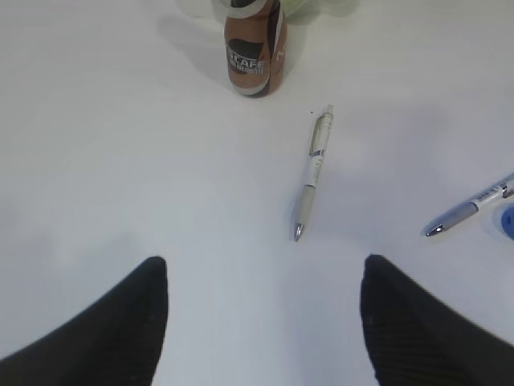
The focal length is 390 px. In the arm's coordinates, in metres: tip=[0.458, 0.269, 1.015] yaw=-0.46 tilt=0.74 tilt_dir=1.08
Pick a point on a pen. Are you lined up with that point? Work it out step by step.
Pen: at (324, 124)
Spot straight below the gripper: (250, 316)
Error right in the image ≈ 0.071 m
Error up in the image ≈ 0.185 m
Image right, in the arm's axes = (cos(yaw), sin(yaw)) = (cos(-0.46), sin(-0.46)) = (0.896, -0.444)
Image up, in the arm's axes = (-sin(yaw), cos(yaw)) = (0.444, 0.896)
Move = error right · image right + error up · image up = 0.071 · (0.896, -0.444) + 0.185 · (0.444, 0.896) = (0.146, 0.134) m
Goal = tip + move = (0.458, 0.269) + (0.146, 0.134) = (0.604, 0.403) m
Distance to move = √(0.146² + 0.134²) = 0.198 m
Lined up (within 0.02 m)? 0.198 ≥ 0.02, so no
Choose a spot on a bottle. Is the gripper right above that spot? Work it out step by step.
Bottle: at (255, 28)
Spot straight below the gripper: (250, 316)
Error right in the image ≈ -0.001 m
Error up in the image ≈ 0.224 m
Image right, in the arm's axes = (cos(yaw), sin(yaw)) = (cos(-0.46), sin(-0.46)) = (0.896, -0.444)
Image up, in the arm's axes = (-sin(yaw), cos(yaw)) = (0.444, 0.896)
Move = error right · image right + error up · image up = -0.001 · (0.896, -0.444) + 0.224 · (0.444, 0.896) = (0.099, 0.201) m
Goal = tip + move = (0.458, 0.269) + (0.099, 0.201) = (0.557, 0.470) m
Distance to move = √(0.099² + 0.201²) = 0.224 m
Lined up (within 0.02 m)? 0.224 ≥ 0.02, so no
